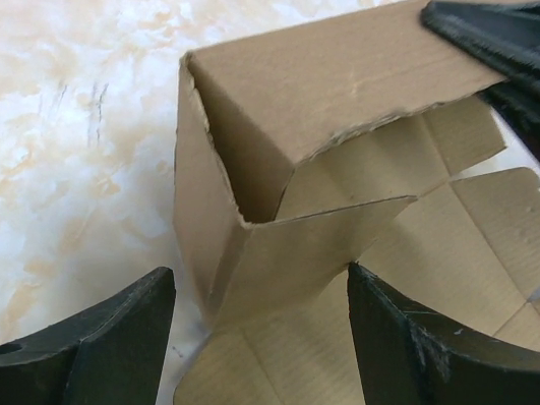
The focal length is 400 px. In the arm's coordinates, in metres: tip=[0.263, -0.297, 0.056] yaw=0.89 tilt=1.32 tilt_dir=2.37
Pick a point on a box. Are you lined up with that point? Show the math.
Box: at (328, 134)
Spot straight below the gripper: (258, 275)
Offset right in the image ≈ -0.004 m
Offset up in the image ≈ 0.015 m
Image right, in the arm's axes = (cos(yaw), sin(yaw)) = (cos(0.89), sin(0.89)) = (0.629, 0.777)
Image up, in the arm's axes = (-sin(yaw), cos(yaw)) = (-0.777, 0.629)
Move = offset right × image right + offset up × image up = -0.004 × (0.629, 0.777) + 0.015 × (-0.777, 0.629) = (-0.014, 0.006) m
New position = tip + move = (0.263, -0.297) + (-0.014, 0.006) = (0.249, -0.291) m
Distance to move = √((-0.014)² + 0.006²) = 0.015 m
Lined up (within 0.02 m)? 0.015 < 0.02, so yes
